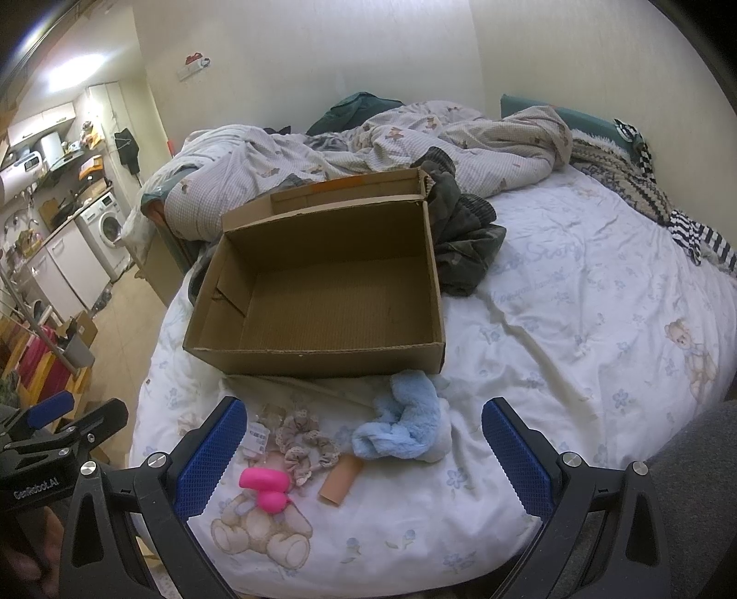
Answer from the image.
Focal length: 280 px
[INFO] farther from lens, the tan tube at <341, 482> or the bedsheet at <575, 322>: The bedsheet.
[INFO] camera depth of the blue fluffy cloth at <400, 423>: 233 millimetres.
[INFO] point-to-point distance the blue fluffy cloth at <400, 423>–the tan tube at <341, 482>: 79 millimetres.
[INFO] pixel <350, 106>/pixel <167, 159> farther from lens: Pixel <167, 159>.
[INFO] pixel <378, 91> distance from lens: 1286 millimetres.
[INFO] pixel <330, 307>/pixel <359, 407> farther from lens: Pixel <330, 307>.
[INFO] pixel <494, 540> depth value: 168 millimetres.
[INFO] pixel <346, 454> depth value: 256 millimetres.
